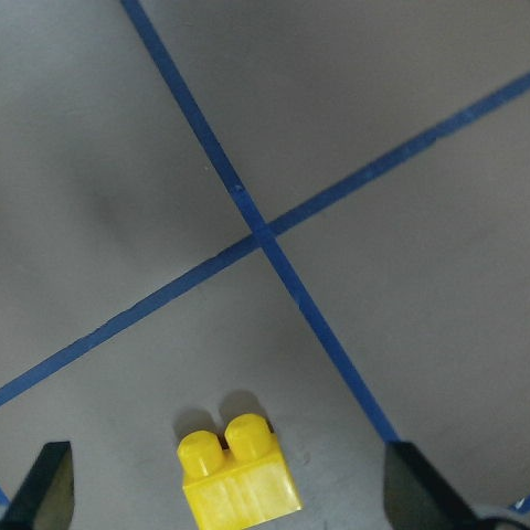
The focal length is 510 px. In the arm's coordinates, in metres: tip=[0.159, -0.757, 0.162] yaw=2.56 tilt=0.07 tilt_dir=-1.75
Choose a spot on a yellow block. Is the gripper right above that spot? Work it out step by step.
Yellow block: pixel (237, 476)
Spot straight below the gripper: (221, 345)
Error right in the picture ≈ 0.008 m
Error up in the picture ≈ -0.072 m
Picture right, in the arm's axes = (cos(yaw), sin(yaw)) = (cos(2.56), sin(2.56)) = (-0.836, 0.549)
Picture up, in the arm's axes = (-sin(yaw), cos(yaw)) = (-0.549, -0.836)
Move = error right × picture right + error up × picture up = 0.008 × (-0.836, 0.549) + (-0.072) × (-0.549, -0.836) = (0.033, 0.065) m
Target = tip + move = (0.159, -0.757) + (0.033, 0.065) = (0.192, -0.692) m
Distance to move = √(0.033² + 0.065²) = 0.073 m
Lined up (within 0.02 m)? 0.073 ≥ 0.02, so no
